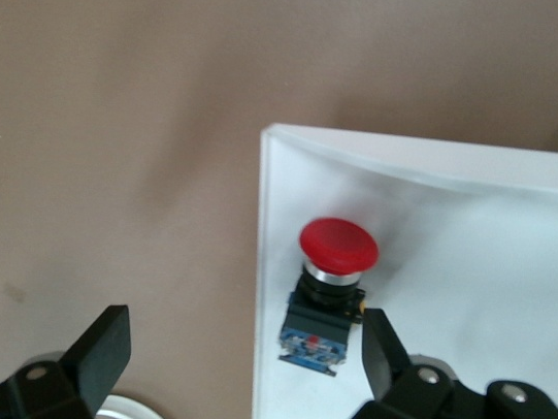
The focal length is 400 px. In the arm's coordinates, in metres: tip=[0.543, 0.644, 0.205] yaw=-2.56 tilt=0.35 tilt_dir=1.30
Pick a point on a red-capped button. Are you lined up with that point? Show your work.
Red-capped button: pixel (336, 244)
Spot straight below the gripper: (285, 242)
Error right in the image ≈ 0.029 m
Error up in the image ≈ 0.012 m
Image right, in the arm's axes = (cos(yaw), sin(yaw)) = (cos(-2.56), sin(-2.56)) = (-0.836, -0.549)
Image up, in the arm's axes = (-sin(yaw), cos(yaw)) = (0.549, -0.836)
Move = error right * image right + error up * image up = 0.029 * (-0.836, -0.549) + 0.012 * (0.549, -0.836) = (-0.018, -0.026) m
Target = tip + move = (0.543, 0.644) + (-0.018, -0.026) = (0.525, 0.618) m
Length of the move = sqrt((-0.018)^2 + (-0.026)^2) = 0.032 m
Lined up (within 0.02 m)? 0.032 >= 0.02, so no
